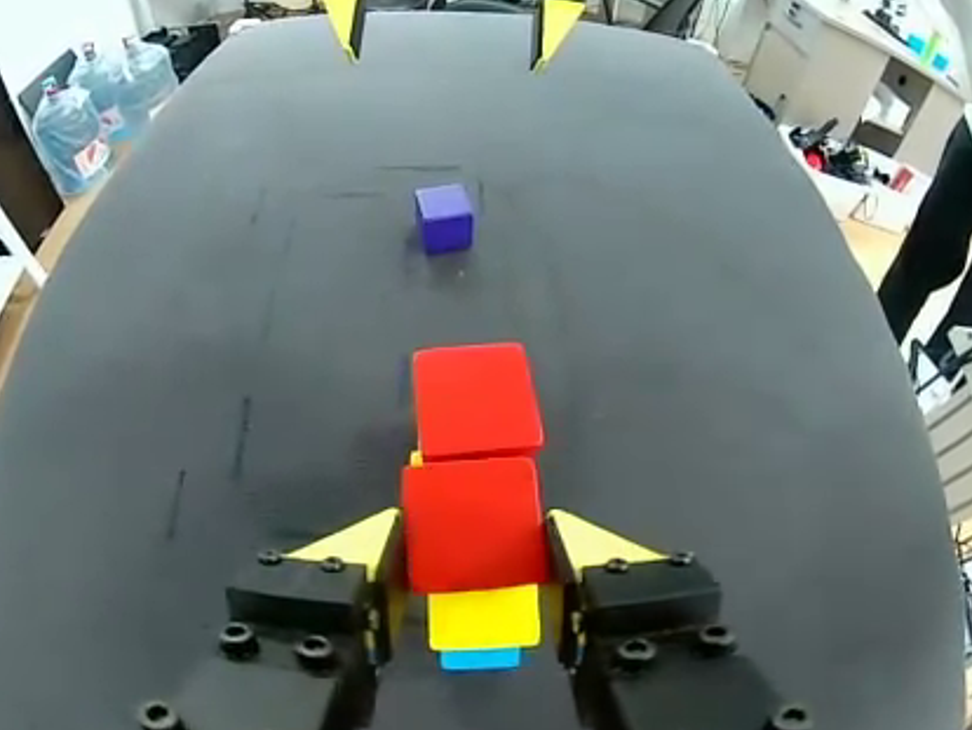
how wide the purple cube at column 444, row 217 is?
3.4 centimetres
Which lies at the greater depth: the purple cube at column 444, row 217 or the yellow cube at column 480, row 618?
the purple cube
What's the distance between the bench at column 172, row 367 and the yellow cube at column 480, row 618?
23.3 centimetres
